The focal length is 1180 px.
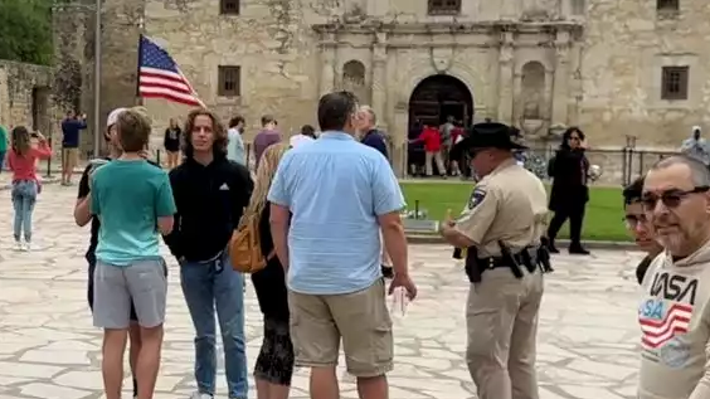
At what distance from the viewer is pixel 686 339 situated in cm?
356

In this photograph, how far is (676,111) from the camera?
112 ft

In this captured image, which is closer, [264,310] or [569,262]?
[264,310]

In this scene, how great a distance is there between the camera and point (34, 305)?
1026 cm

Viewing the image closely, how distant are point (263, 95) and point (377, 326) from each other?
29.3 metres

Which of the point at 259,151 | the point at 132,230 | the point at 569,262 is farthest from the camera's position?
the point at 259,151

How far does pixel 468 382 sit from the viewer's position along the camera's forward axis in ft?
26.3

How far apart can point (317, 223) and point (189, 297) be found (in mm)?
1326

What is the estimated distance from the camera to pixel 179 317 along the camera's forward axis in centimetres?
1006

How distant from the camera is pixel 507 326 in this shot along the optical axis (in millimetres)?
6192

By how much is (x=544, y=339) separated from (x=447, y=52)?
2501 cm

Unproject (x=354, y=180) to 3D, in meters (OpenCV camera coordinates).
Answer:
(-0.01, -0.09, 5.68)

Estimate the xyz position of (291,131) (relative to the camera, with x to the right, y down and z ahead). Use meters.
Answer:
(-1.85, -1.97, 34.31)

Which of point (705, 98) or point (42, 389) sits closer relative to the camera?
point (42, 389)

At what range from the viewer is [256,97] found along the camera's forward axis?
34.6 metres

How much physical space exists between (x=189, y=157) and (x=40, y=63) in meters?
39.4

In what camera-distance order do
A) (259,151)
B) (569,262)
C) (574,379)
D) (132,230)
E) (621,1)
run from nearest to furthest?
1. (132,230)
2. (574,379)
3. (569,262)
4. (259,151)
5. (621,1)

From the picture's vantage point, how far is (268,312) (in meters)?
6.42

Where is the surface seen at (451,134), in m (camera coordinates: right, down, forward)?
(2.56, -1.78, 32.92)

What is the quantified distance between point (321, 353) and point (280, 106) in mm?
29147

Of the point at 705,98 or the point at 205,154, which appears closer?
the point at 205,154

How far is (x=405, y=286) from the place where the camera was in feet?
19.9

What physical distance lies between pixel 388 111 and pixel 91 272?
28.0m
